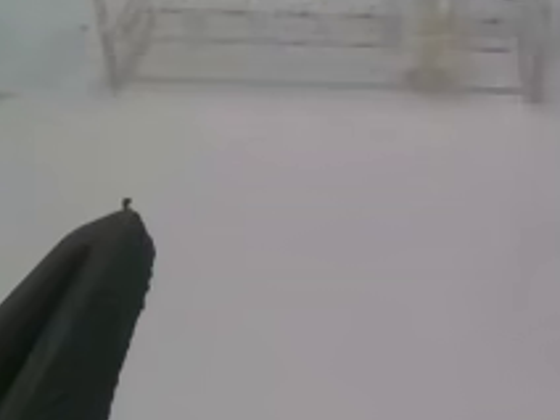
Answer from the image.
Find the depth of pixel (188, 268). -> I'd estimate 14.7 in.
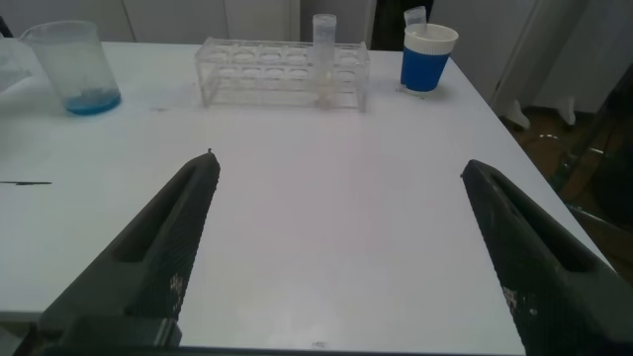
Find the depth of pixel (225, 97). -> I'd estimate 19.1 in.
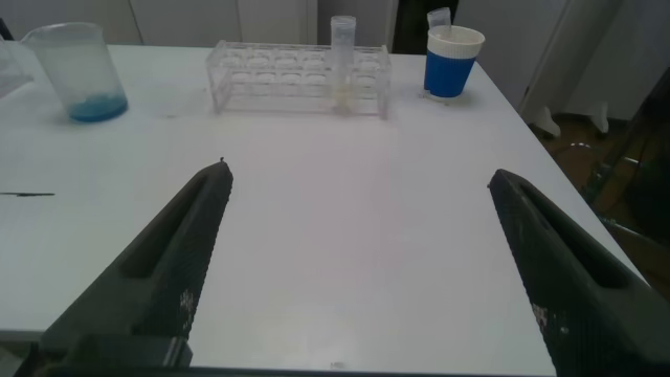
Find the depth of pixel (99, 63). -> I'd estimate 16.5 in.
